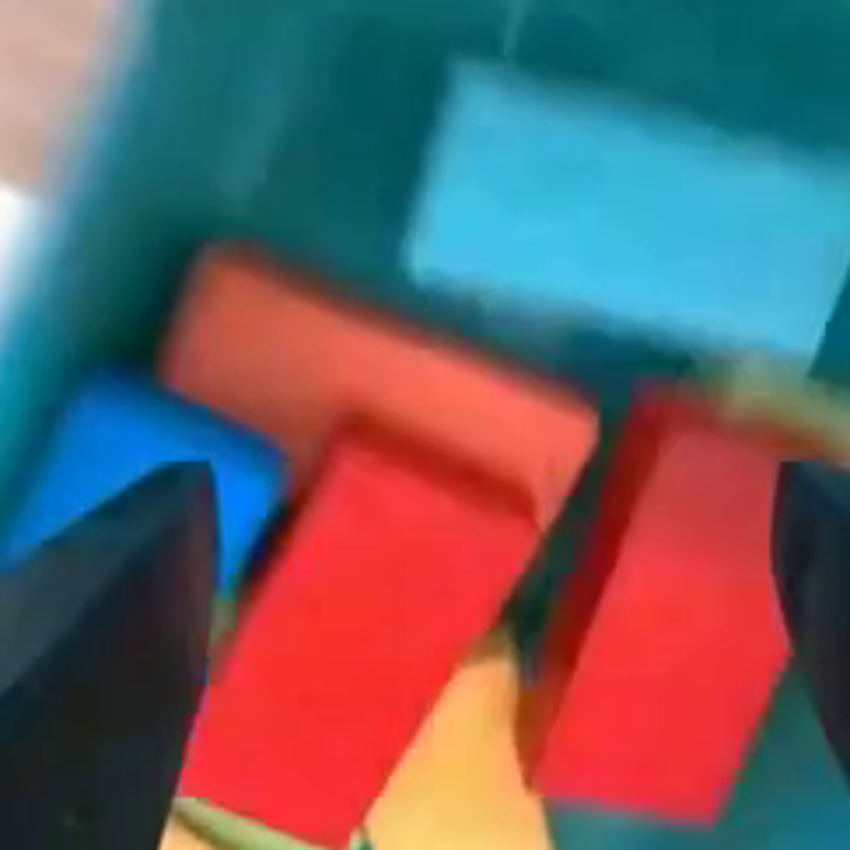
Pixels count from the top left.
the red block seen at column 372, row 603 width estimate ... 32 mm.
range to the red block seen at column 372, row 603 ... 160 mm.
